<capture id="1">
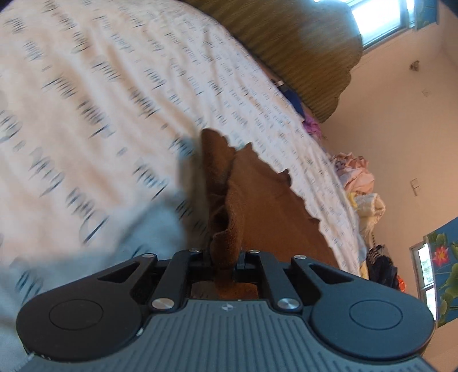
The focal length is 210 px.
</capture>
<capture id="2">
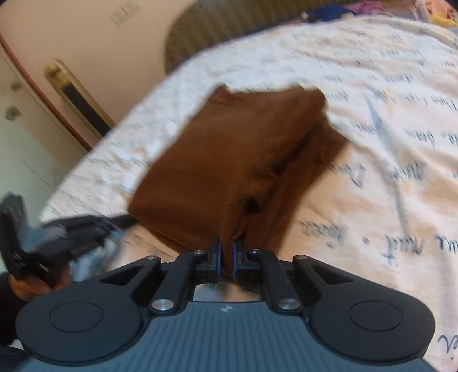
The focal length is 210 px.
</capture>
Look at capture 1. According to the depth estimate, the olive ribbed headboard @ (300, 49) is 44.0 inches from the camera.
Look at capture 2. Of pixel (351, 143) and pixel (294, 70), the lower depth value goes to pixel (351, 143).
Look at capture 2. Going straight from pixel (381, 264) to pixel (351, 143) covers 4.7 inches.
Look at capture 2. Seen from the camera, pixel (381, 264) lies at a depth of 4.4 inches.
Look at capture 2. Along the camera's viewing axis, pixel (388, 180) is 5.4 inches out.
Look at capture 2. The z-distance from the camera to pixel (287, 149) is 5.9 inches.
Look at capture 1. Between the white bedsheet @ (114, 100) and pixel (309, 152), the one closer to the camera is the white bedsheet @ (114, 100).
